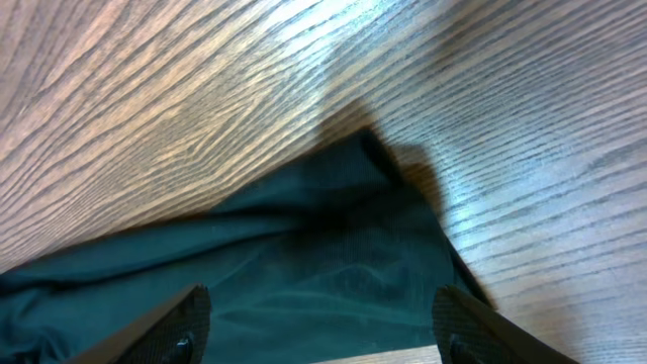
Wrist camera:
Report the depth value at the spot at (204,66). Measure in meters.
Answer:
about 0.153 meters
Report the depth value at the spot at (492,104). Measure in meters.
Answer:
about 0.131 meters
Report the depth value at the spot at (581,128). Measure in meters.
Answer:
about 0.128 meters
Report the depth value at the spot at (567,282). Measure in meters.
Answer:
about 0.168 meters
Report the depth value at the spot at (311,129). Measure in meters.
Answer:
about 0.157 meters
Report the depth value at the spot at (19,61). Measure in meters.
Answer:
about 0.179 meters
